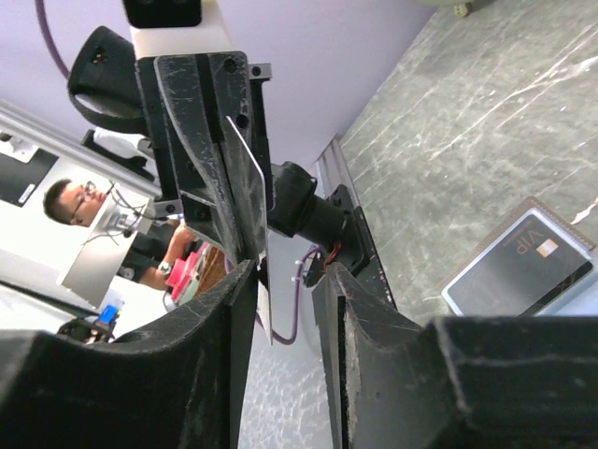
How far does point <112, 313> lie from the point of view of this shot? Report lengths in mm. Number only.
2878
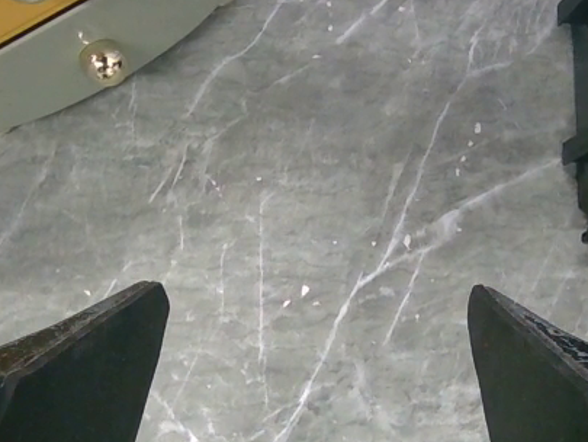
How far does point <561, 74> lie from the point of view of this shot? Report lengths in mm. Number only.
345
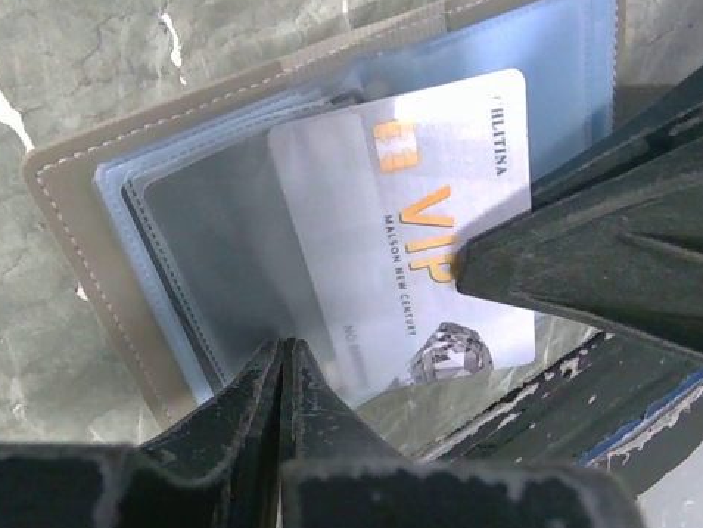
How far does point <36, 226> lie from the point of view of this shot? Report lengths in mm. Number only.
118
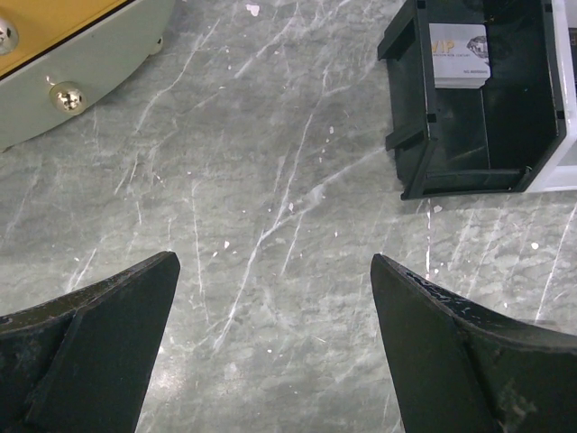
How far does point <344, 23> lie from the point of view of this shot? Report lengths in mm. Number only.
343
